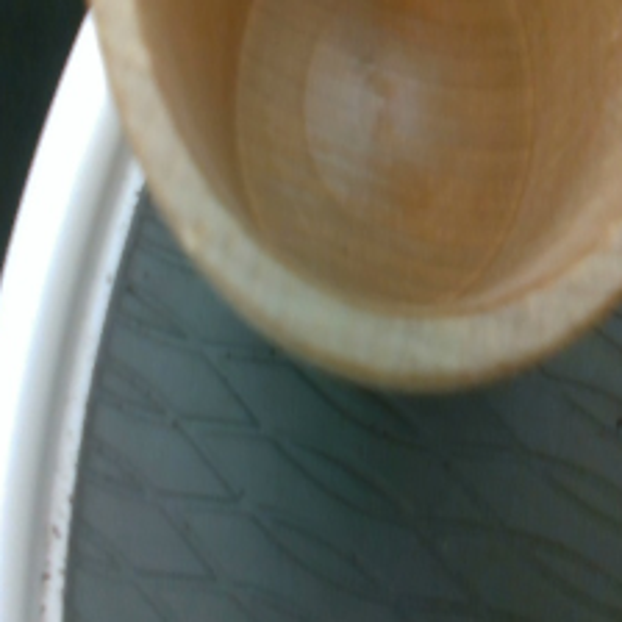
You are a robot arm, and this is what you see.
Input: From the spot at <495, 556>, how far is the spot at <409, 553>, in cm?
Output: 1.6 cm.
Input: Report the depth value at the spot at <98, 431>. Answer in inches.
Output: 5.0 in.
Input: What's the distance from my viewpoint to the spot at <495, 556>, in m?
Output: 0.125 m.
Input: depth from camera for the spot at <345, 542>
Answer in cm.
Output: 12.5 cm.
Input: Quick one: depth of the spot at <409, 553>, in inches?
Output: 4.9 in.
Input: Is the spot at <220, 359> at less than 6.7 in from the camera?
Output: Yes.
